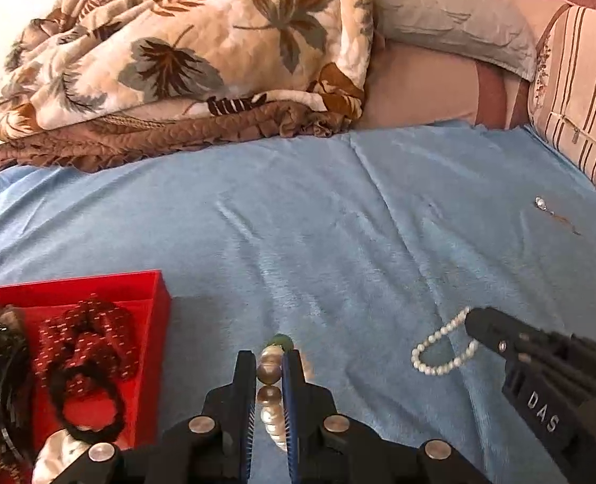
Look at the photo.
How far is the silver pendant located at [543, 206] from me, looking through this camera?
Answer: The depth is 36.3 centimetres.
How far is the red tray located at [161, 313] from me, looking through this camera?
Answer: The depth is 23.4 centimetres.
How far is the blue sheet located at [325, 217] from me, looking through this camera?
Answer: The depth is 34.2 centimetres.
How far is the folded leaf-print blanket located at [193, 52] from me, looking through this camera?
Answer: The depth is 37.6 centimetres.
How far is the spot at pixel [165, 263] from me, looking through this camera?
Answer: The depth is 29.7 centimetres.
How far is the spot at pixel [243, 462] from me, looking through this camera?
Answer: The depth is 6.6 centimetres.
